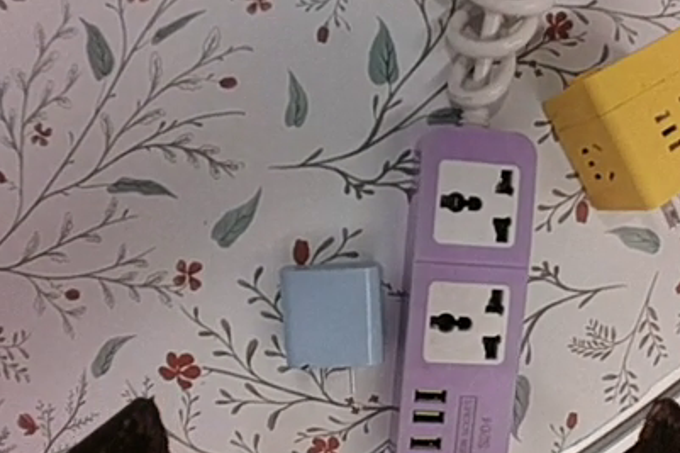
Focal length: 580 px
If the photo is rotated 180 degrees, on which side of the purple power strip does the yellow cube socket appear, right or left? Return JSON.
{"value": "left"}
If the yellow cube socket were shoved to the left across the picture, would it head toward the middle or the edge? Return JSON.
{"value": "the middle"}
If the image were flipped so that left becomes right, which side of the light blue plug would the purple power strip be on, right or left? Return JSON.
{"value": "left"}
